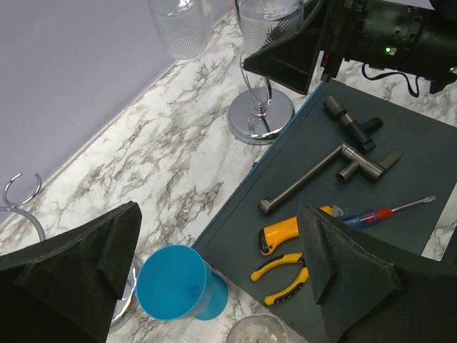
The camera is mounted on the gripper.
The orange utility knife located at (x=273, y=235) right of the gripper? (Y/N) Y.
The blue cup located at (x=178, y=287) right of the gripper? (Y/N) N.
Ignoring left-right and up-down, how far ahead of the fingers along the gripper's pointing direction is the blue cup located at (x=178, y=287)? In the pointing direction, the distance still to close between the jaws and the blue cup located at (x=178, y=287) is 4.8 centimetres.
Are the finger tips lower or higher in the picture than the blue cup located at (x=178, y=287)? In the picture, the finger tips appear higher than the blue cup located at (x=178, y=287).
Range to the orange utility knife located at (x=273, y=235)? The scene depth at the orange utility knife located at (x=273, y=235) is 42.6 centimetres.
